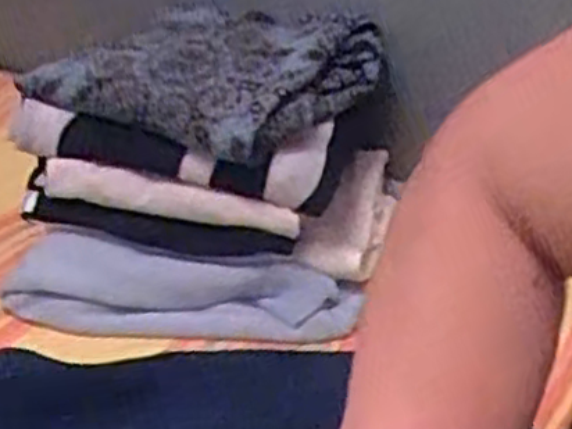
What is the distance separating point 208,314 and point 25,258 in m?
0.142

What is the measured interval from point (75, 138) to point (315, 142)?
0.173 metres

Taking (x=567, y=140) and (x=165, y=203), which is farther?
(x=165, y=203)

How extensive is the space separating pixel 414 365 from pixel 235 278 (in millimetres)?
361

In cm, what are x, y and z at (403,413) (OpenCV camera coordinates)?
(4.1, 7.0, 33.8)

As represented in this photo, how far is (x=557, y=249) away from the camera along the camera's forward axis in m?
0.333

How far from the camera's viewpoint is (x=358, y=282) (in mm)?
720

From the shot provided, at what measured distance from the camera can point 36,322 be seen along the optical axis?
0.686 meters

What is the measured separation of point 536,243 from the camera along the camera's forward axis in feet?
1.090

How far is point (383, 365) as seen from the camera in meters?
0.342

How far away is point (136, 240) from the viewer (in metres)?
0.684

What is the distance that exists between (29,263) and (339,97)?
0.841 ft

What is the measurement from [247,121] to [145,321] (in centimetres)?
16.5

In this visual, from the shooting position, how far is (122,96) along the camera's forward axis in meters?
0.666

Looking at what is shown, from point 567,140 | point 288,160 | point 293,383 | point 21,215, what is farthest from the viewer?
point 21,215

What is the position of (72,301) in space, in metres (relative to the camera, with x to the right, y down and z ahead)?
(-0.155, 0.063, 0.686)

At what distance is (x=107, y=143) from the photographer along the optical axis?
67.2cm

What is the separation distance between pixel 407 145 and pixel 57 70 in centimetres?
29.4

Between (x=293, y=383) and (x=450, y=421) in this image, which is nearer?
(x=450, y=421)

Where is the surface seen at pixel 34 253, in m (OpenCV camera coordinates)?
(-0.187, 0.029, 0.701)

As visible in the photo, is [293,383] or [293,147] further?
[293,147]

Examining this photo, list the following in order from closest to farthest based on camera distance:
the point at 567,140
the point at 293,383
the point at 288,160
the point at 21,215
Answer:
the point at 567,140
the point at 293,383
the point at 288,160
the point at 21,215

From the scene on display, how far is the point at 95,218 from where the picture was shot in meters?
0.691
